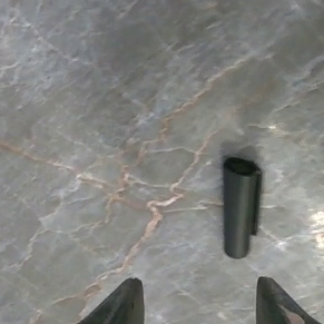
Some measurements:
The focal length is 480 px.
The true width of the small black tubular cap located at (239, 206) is 1.4cm.
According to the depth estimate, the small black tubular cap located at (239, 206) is 17.1cm from the camera.
